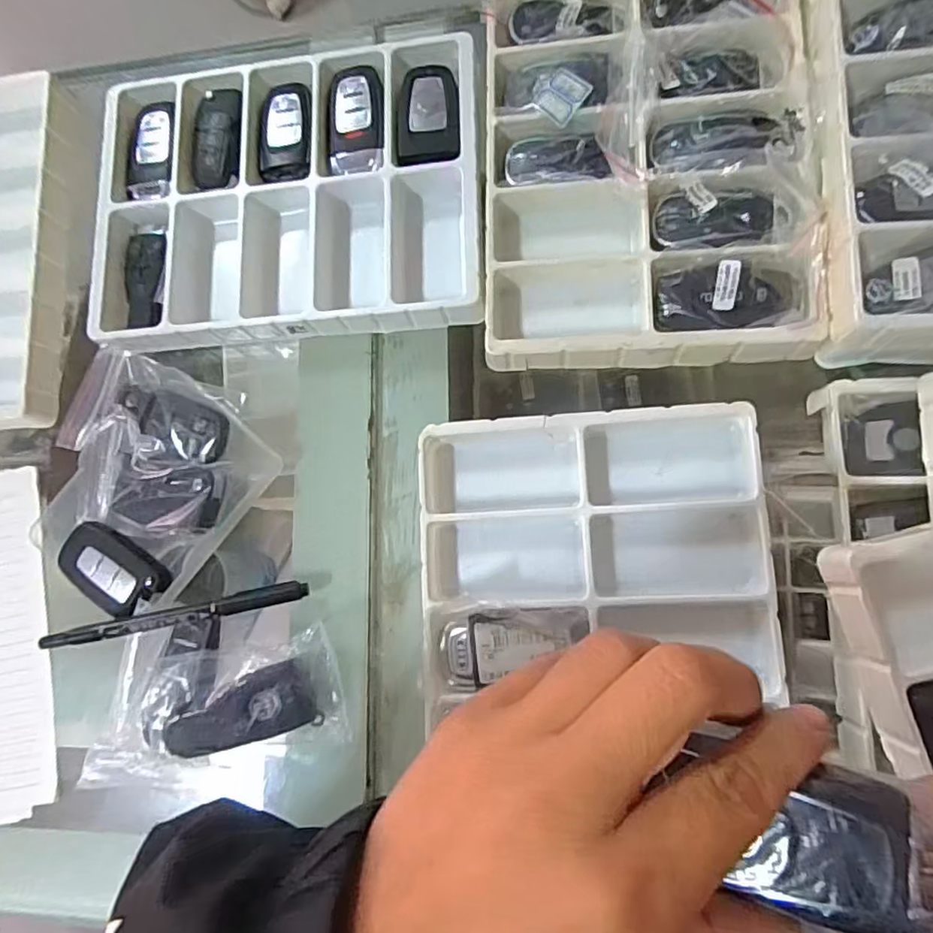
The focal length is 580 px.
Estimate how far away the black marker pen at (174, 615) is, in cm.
31.6
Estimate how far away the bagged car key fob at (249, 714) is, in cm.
30.3
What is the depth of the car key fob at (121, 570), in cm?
33.7
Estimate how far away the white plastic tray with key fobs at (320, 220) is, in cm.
36.0
